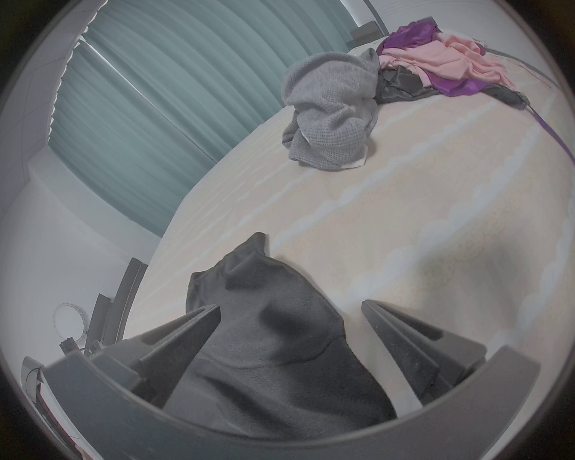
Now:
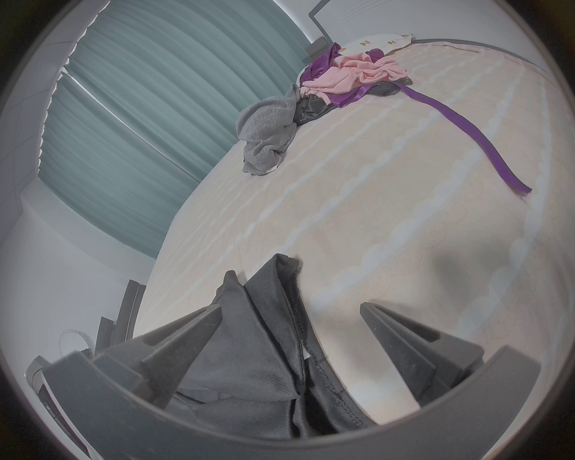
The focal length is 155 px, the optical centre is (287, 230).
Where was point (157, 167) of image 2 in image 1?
[172, 143]
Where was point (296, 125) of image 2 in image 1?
[376, 102]
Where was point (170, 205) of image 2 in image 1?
[182, 185]
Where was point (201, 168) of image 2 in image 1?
[221, 149]
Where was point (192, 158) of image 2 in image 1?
[211, 137]
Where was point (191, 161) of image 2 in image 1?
[210, 140]
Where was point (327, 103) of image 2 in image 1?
[425, 85]
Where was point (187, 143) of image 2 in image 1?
[208, 119]
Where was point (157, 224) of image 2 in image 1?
[167, 204]
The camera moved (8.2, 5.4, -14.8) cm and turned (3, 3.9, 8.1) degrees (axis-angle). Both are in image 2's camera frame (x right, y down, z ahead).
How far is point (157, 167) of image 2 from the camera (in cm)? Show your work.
Match in image 1: (172, 143)
Lens distortion: too large to triangulate
Depth by eye ≈ 127.2 cm
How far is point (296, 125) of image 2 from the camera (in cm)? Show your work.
Match in image 1: (376, 102)
Lens distortion: too large to triangulate
Depth by eye ≈ 37.0 cm
